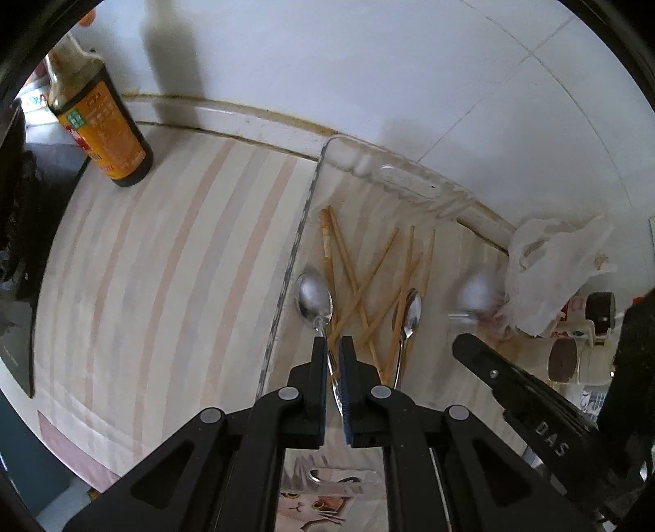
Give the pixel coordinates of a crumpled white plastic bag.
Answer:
(549,266)

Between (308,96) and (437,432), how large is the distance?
26.2cm

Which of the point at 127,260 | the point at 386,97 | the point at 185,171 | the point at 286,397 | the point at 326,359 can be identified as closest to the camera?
the point at 286,397

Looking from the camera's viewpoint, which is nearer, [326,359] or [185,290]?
[326,359]

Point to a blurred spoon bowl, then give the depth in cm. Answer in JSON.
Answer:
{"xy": [479, 297], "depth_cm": 29.6}

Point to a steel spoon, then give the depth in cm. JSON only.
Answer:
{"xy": [412, 311], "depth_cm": 25.6}

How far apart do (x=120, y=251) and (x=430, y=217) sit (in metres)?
0.378

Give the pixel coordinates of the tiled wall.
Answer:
(369, 61)

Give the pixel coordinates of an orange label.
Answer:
(102, 123)

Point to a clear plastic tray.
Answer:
[311,192]

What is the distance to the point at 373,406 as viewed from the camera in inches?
2.87

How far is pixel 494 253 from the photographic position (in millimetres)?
316

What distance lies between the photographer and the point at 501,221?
0.902 feet

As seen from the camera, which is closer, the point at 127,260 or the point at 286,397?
the point at 286,397

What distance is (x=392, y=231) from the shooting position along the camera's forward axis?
0.281 meters

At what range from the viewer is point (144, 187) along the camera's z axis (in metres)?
0.223

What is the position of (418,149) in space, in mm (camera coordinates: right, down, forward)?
(92, -133, 225)

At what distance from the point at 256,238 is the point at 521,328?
32.0 cm

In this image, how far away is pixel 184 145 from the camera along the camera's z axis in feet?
0.788

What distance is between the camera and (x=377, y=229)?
277mm

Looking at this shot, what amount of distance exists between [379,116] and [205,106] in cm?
19.5

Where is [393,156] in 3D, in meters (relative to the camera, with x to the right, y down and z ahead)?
(0.069, -0.131, 0.242)

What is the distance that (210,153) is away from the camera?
0.247 metres
